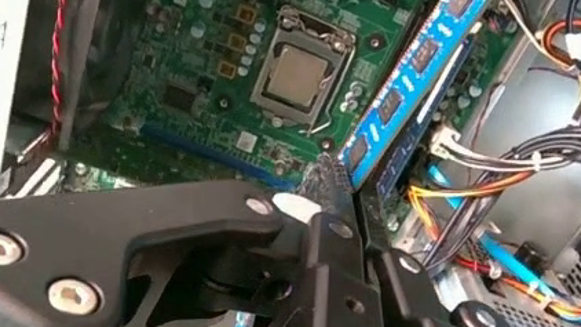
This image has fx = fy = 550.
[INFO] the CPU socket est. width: 5 centimeters.
